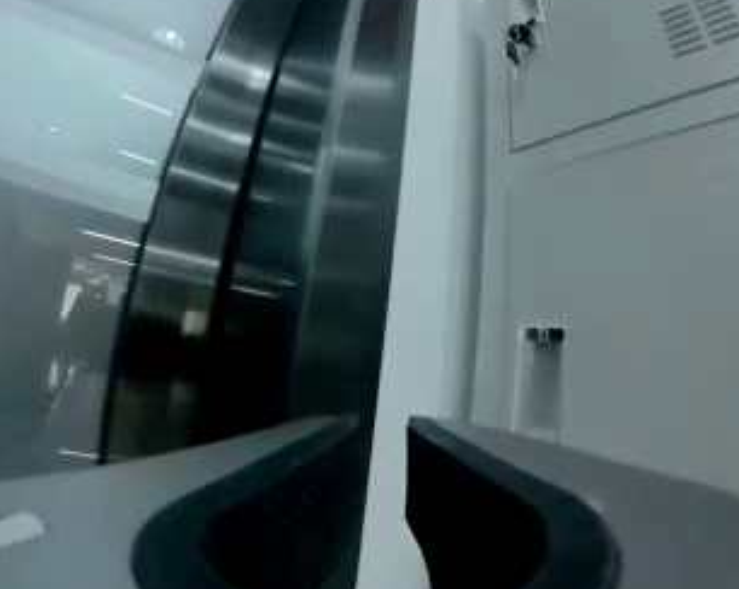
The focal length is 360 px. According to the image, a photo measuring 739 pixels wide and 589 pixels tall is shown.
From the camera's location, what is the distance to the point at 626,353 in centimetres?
23.3

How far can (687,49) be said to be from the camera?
19.8 centimetres

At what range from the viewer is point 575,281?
269 mm

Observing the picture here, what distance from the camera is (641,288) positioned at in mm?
230

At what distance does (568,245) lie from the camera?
0.908ft

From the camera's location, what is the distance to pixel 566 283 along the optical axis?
10.82 inches

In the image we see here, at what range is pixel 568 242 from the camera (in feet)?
0.909
